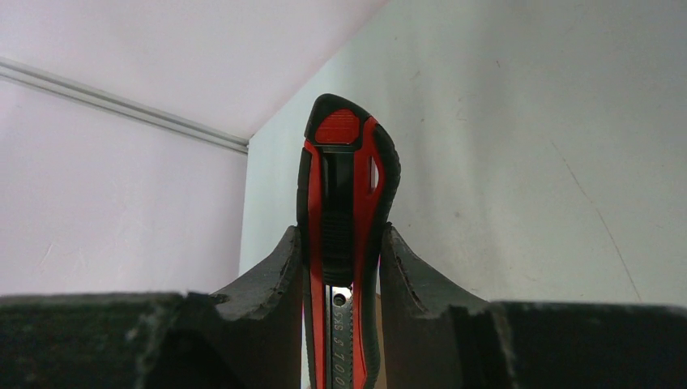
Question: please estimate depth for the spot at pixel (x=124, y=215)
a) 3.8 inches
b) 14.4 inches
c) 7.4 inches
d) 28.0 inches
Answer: d

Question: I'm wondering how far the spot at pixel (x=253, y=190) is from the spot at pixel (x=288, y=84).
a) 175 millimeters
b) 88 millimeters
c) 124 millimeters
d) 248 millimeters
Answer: d

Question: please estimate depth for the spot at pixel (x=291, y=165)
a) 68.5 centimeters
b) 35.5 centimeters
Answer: a

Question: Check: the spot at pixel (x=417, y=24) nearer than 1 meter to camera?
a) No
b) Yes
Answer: b

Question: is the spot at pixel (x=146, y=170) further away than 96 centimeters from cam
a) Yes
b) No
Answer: b

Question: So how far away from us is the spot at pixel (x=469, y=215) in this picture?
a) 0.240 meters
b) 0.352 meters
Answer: b

